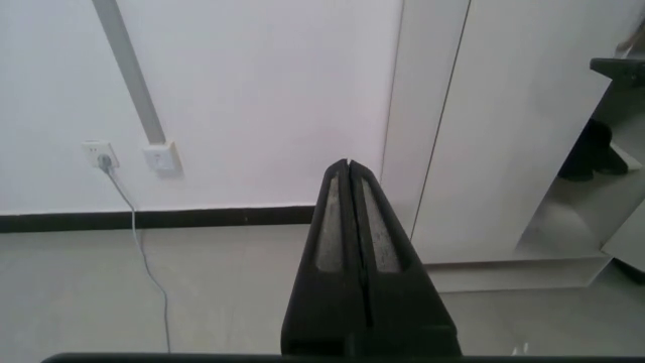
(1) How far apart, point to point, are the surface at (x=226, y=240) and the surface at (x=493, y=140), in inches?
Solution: Just about 24.3 in.
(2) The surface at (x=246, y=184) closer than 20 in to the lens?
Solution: No.
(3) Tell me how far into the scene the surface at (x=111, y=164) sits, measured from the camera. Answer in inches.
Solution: Its depth is about 27.7 in.
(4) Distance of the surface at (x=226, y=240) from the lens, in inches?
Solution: It's 31.6 in away.
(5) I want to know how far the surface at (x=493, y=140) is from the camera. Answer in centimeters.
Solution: I'd say 46.2 cm.
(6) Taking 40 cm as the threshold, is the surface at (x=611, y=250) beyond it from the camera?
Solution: Yes.
